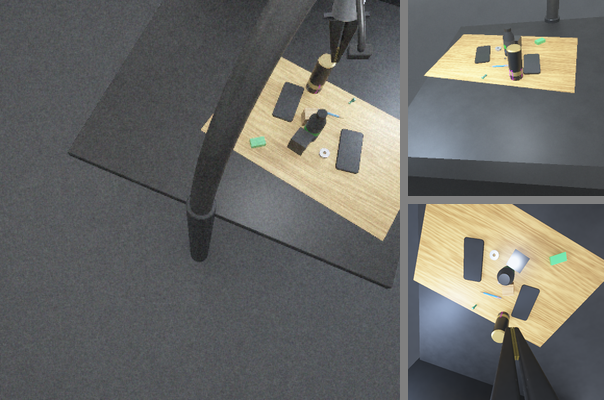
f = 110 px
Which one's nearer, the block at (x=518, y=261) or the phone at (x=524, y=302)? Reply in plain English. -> Should be the block.
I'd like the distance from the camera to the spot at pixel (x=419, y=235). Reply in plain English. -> The depth is 37.6 cm.
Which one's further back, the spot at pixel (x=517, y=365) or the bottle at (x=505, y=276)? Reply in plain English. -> The spot at pixel (x=517, y=365) is deeper.
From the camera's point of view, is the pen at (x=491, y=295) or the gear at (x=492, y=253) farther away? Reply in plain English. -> Probably the pen.
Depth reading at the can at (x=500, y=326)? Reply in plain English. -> That's 35.8 cm.
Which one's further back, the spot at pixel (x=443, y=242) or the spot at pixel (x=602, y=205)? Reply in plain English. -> The spot at pixel (x=443, y=242) is further.
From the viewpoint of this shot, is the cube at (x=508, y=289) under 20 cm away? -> No.
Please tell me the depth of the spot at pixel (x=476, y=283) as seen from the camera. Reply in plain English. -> The depth is 42.7 cm.
